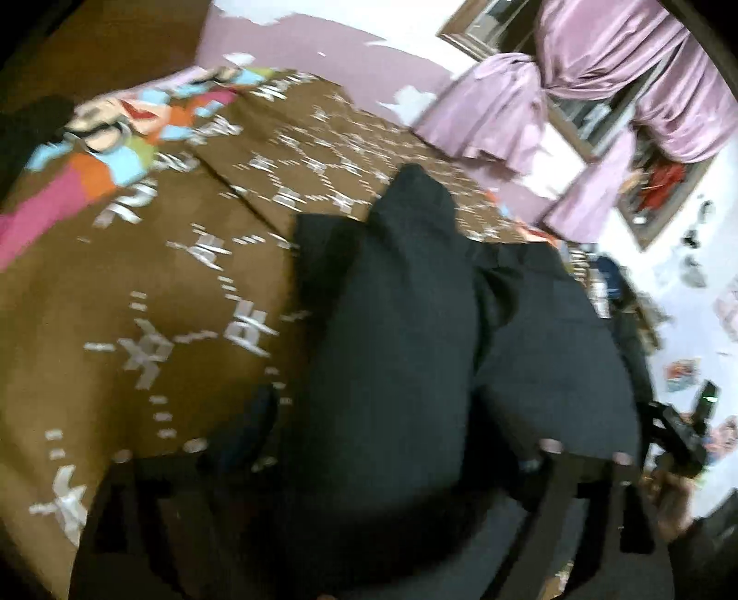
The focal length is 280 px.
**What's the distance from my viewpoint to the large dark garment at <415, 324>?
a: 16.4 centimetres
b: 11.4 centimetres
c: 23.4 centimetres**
b

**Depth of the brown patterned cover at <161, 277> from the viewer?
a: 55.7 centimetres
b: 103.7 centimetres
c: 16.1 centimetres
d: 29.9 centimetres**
c

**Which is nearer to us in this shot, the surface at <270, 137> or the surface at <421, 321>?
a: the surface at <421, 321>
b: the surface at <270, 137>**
a

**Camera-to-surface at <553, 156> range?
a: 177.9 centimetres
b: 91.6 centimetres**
b

